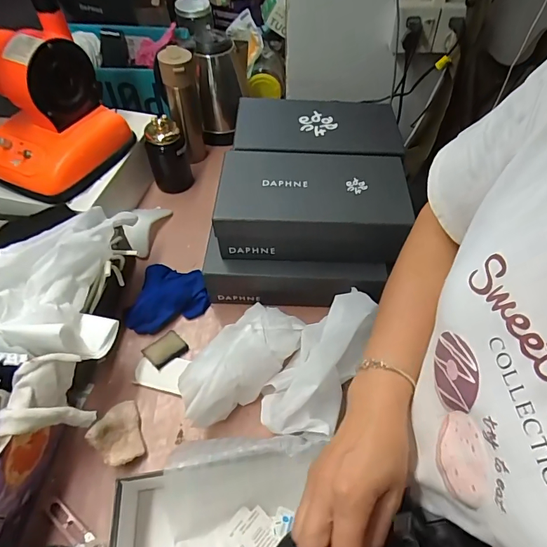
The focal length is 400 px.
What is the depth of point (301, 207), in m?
0.613
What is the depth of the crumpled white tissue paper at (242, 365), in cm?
60.0
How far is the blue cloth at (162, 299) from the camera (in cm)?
68.9
